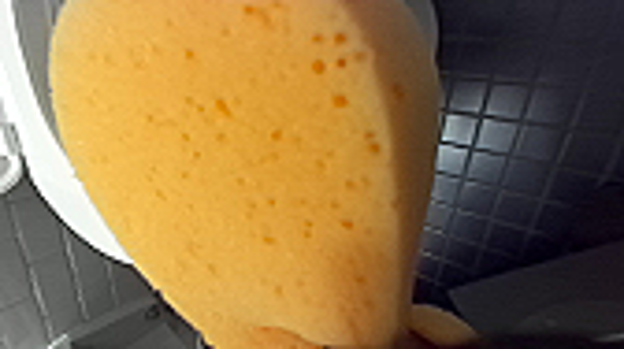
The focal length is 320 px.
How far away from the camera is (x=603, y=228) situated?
1.261 ft

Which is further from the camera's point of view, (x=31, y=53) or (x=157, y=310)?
(x=157, y=310)

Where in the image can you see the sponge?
(250, 168)

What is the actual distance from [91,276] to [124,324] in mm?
183

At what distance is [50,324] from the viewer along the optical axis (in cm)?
77.7

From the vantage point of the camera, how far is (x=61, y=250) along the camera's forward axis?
0.758 m

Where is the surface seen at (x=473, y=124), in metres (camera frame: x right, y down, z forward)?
(0.252, -0.078, 0.477)

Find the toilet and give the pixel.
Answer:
(31, 176)

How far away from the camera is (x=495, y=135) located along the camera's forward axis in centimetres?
46.2

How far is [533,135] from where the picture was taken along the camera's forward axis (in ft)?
1.424

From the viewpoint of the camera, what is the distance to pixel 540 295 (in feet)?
1.017

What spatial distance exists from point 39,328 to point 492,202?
1.000m

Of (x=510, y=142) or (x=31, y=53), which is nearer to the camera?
(x=31, y=53)

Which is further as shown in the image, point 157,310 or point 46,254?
point 157,310

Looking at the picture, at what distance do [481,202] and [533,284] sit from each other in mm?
193

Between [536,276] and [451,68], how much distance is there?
0.295 m

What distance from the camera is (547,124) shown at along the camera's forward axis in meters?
0.420

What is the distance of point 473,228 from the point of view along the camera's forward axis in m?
0.518

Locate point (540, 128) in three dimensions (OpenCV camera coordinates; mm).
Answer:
(314, -65, 427)
